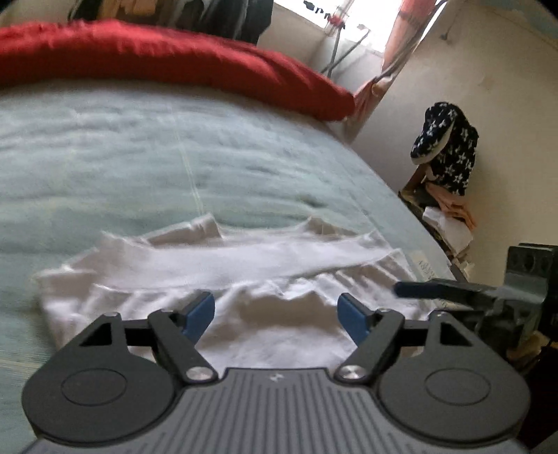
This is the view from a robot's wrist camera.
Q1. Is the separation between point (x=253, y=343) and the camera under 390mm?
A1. Yes

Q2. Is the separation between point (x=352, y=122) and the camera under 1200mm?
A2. No

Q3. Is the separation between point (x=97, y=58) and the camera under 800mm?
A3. Yes

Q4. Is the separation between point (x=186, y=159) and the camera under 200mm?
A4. No

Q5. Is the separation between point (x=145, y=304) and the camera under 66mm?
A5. No

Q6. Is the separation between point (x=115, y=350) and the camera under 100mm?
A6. Yes

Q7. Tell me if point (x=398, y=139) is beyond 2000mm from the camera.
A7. No

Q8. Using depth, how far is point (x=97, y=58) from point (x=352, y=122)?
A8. 1885mm

